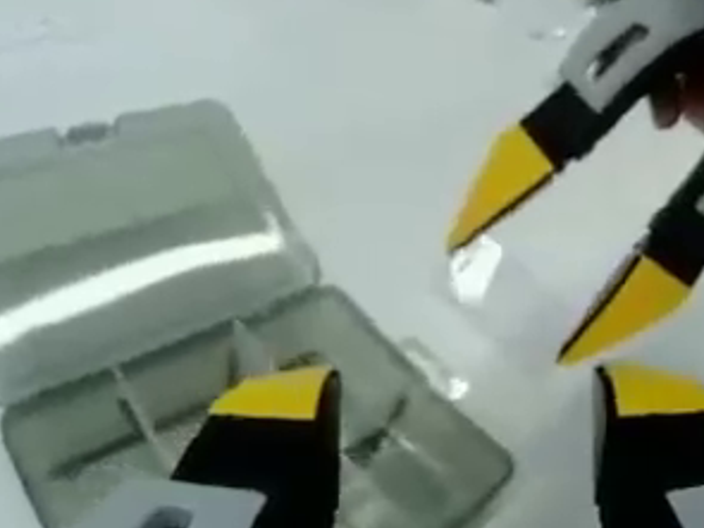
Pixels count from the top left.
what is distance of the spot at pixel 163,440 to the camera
20.6 cm
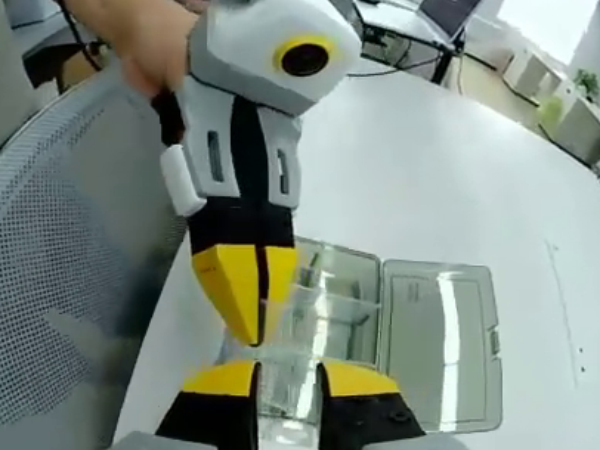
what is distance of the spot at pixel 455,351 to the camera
24.1 cm
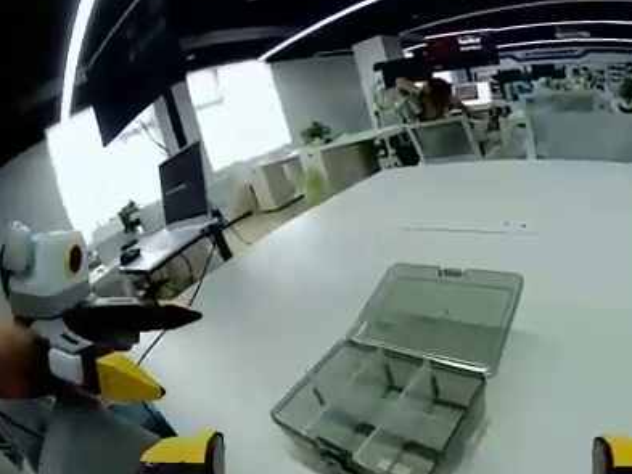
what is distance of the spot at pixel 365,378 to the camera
31.3 cm
